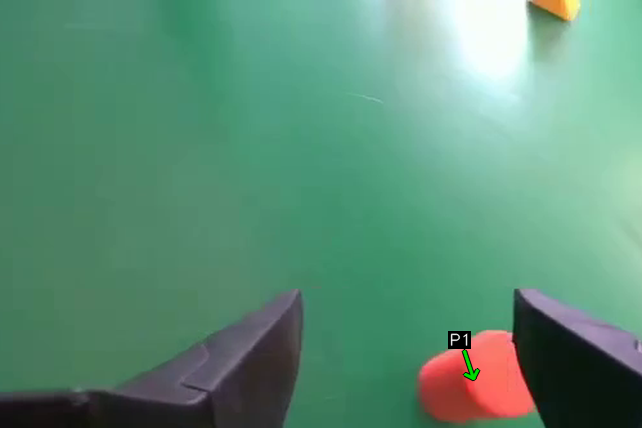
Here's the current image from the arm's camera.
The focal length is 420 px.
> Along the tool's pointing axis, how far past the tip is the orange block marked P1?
1.0 inches
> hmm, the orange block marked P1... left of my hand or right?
right
